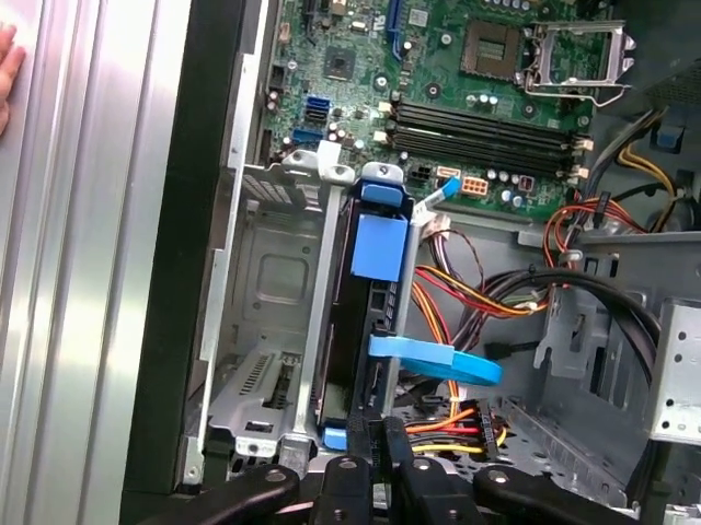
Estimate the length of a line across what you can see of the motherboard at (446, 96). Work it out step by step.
True size: about 24.5 cm
Endpoints: (269, 75), (591, 114)
Size in pixels = sqrt((591 - 269)^2 + (114 - 75)^2) = 324 px
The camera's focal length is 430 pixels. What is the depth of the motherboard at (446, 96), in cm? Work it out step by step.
Distance = focal length * true size / size in pixels = 430 * 24.5 / 324 = 32.5 cm
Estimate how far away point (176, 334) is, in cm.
16.3
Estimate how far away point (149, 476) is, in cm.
16.5
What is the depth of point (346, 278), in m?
0.186
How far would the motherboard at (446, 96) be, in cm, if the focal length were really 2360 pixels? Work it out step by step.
Distance = focal length * true size / size in pixels = 2360 * 24.5 / 324 = 178.5 cm
